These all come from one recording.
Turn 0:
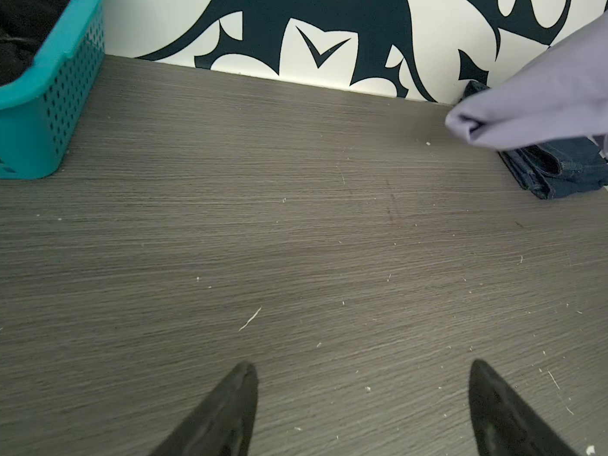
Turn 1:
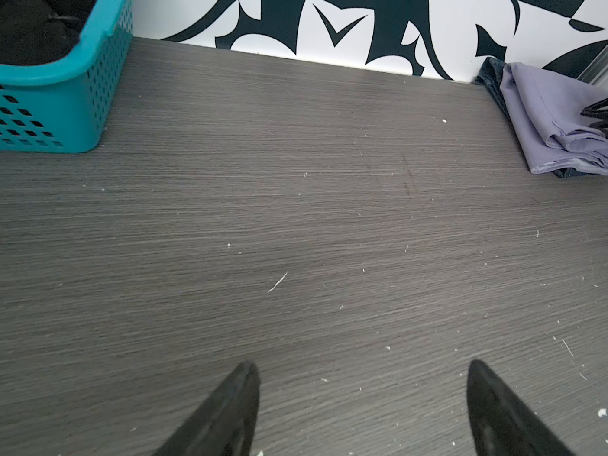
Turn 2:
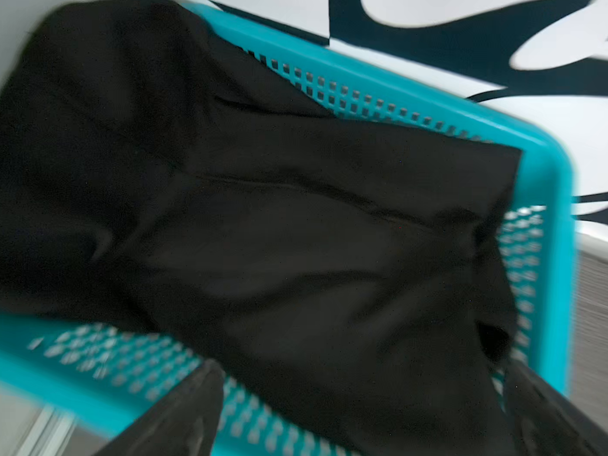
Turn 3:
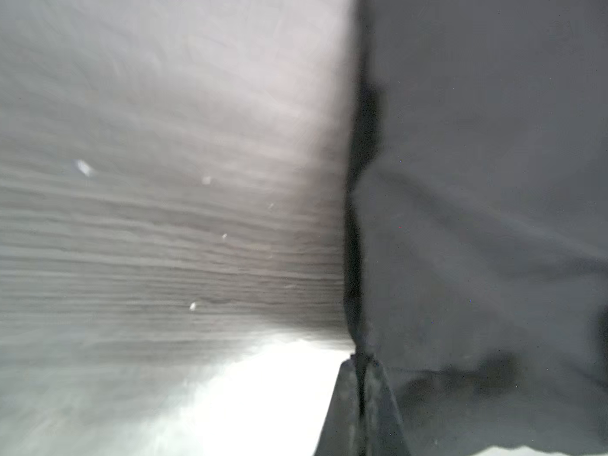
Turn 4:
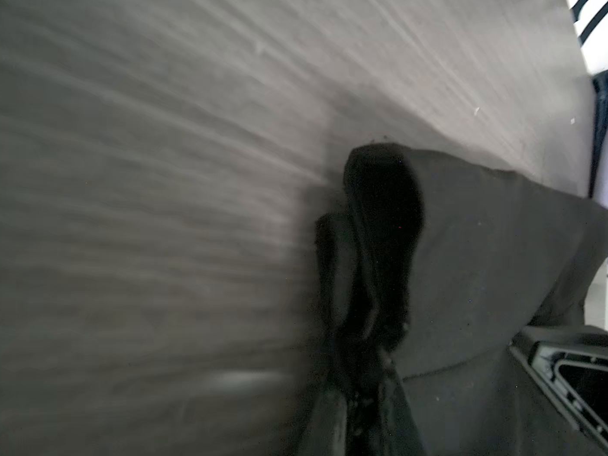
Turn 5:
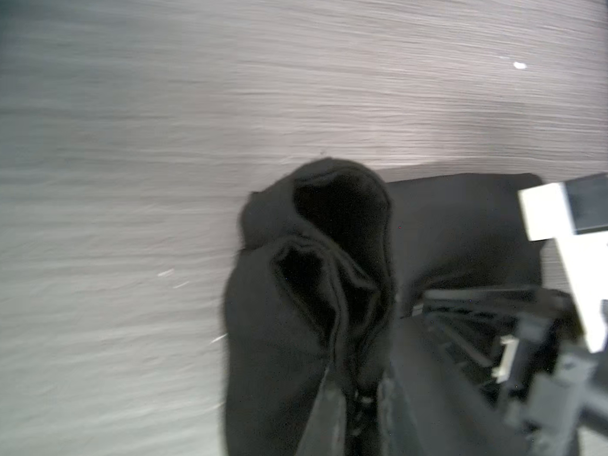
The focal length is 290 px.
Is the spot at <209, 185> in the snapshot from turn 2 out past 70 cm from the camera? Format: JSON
{"answer": false}
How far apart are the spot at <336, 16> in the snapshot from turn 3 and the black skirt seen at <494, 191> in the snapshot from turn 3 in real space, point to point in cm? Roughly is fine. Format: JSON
{"answer_cm": 13}
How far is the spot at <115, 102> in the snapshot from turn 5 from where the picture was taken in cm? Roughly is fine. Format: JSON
{"answer_cm": 23}
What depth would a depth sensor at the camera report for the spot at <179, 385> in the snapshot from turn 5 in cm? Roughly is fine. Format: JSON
{"answer_cm": 22}
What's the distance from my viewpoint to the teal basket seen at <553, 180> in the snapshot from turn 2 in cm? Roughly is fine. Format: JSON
{"answer_cm": 19}
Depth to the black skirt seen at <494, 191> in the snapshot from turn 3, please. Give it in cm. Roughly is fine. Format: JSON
{"answer_cm": 16}
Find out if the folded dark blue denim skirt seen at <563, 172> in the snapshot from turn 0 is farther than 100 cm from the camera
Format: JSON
{"answer": false}
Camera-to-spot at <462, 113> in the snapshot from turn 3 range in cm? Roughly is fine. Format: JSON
{"answer_cm": 15}
